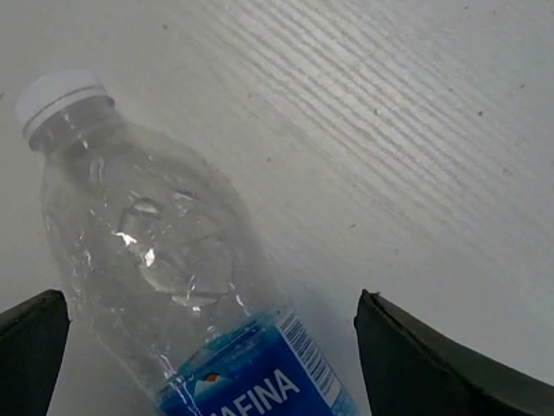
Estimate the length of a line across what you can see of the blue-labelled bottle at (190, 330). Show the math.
True span ≈ 6.9 cm
Opposite edges: (126, 367), (274, 284)
Span in the image = sqrt((274 - 126)^2 + (367 - 284)^2) = 170 px
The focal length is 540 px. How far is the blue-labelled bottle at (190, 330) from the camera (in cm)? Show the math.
Distance from the camera = focal length * true span / span in the image = 540 * 6.9 / 170 = 21.9 cm
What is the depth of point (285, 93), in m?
0.205
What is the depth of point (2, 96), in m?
0.216
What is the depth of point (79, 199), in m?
0.216
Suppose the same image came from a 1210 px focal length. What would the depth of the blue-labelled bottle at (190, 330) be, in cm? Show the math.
Distance from the camera = focal length * true span / span in the image = 1210 * 6.9 / 170 = 49.1 cm
